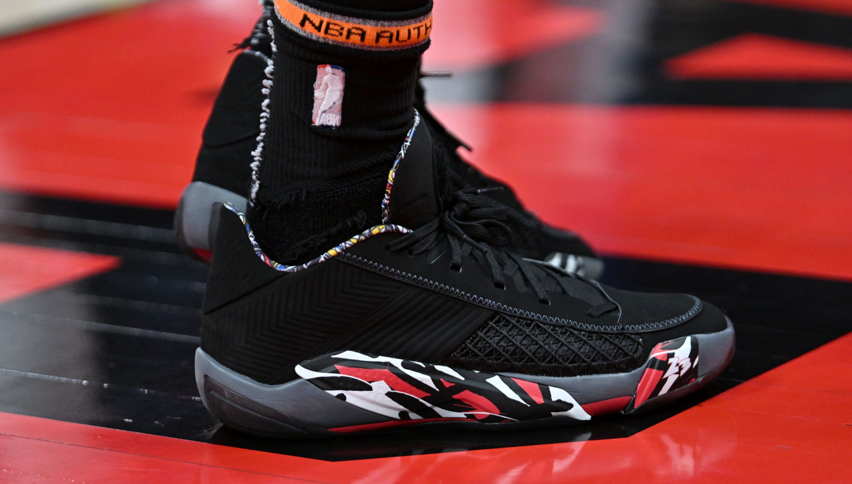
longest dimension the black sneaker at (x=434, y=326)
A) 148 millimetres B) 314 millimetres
B) 314 millimetres
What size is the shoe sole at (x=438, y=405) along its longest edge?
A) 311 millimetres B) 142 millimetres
A) 311 millimetres
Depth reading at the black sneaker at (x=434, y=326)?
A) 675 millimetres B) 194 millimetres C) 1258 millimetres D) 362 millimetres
A) 675 millimetres
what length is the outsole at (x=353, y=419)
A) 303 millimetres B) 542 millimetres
A) 303 millimetres
